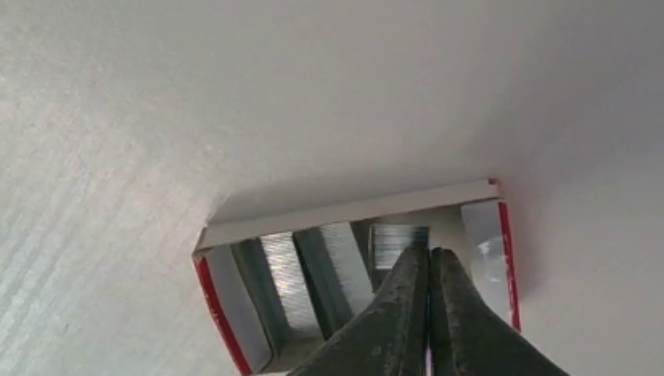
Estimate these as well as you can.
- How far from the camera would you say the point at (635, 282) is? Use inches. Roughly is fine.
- 6 in.
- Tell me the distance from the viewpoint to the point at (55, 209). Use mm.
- 162 mm.
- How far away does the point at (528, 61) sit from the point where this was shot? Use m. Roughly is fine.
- 0.14 m.
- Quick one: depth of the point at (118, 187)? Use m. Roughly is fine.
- 0.16 m.
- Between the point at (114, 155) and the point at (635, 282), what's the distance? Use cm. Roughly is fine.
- 12 cm.
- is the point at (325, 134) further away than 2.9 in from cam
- Yes.
